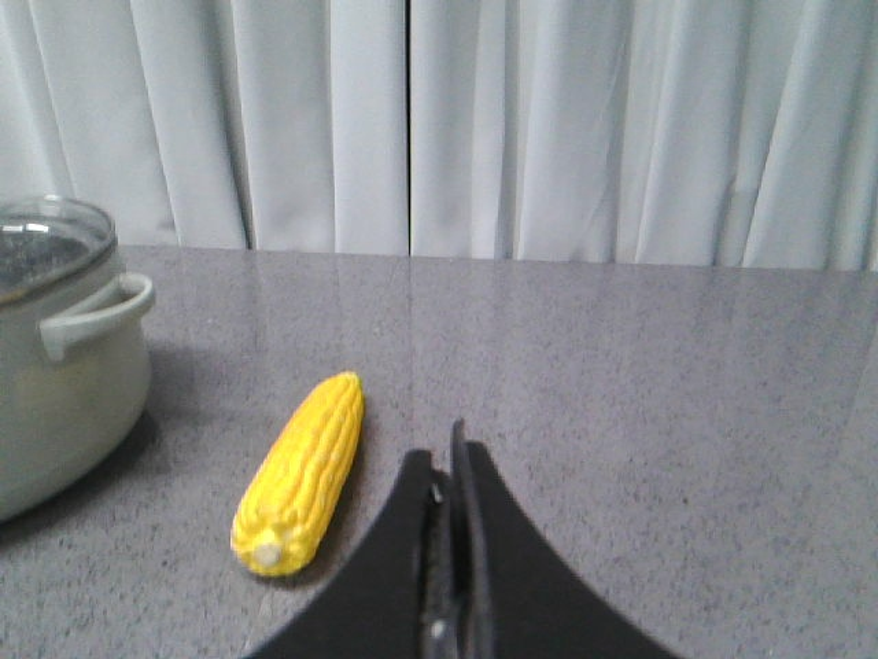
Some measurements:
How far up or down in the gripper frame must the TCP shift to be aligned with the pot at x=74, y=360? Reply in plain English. Move 87 millimeters down.
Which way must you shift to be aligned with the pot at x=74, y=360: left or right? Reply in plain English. Should be left.
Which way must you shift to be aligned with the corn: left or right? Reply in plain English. Should be left.
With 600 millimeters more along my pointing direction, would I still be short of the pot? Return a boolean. False
